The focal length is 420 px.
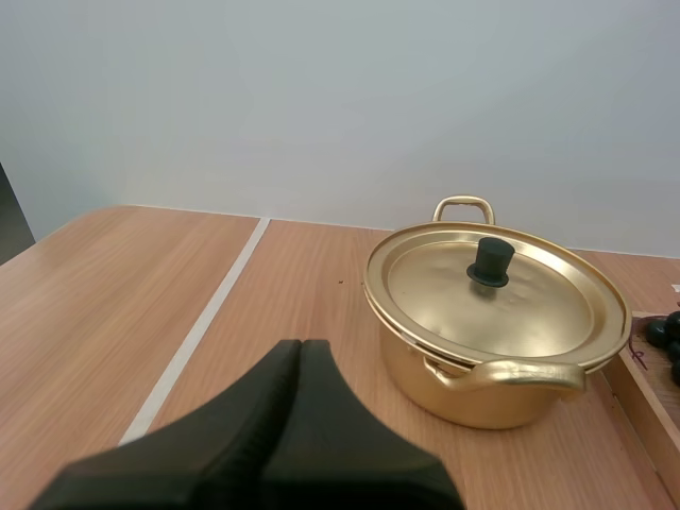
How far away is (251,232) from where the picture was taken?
0.478 meters

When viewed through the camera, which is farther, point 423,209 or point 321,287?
point 423,209

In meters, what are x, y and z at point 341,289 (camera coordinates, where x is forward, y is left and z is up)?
(0.390, 0.006, -0.033)

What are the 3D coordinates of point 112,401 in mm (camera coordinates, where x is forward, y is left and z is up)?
(268, 154, -96)

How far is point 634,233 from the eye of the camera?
0.465 metres

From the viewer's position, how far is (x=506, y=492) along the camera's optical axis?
23.0cm

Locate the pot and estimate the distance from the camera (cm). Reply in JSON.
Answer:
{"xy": [419, 384], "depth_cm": 25.7}

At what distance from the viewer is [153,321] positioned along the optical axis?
1.103 ft

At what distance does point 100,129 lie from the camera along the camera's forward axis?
18.61 inches

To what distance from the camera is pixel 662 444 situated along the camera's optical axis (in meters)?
0.244

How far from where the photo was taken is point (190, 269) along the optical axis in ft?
1.328

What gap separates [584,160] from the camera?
431mm

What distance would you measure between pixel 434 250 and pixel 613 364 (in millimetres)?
155

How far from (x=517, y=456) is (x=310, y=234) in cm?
31.0

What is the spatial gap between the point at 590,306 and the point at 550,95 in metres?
0.236

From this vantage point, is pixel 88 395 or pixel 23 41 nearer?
pixel 88 395

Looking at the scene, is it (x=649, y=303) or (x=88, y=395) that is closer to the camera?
(x=88, y=395)

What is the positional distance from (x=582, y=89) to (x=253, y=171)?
353 millimetres
